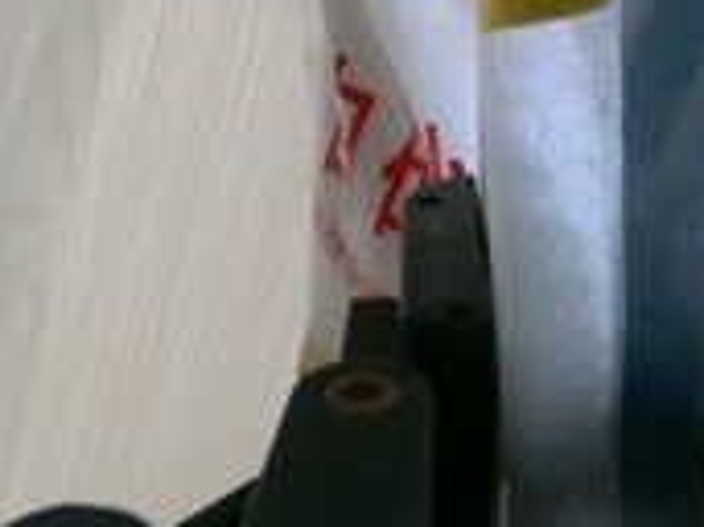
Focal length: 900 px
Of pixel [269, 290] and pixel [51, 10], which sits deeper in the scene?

pixel [269, 290]

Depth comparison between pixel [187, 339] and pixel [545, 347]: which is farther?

pixel [187, 339]

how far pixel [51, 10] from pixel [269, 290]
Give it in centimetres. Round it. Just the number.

23

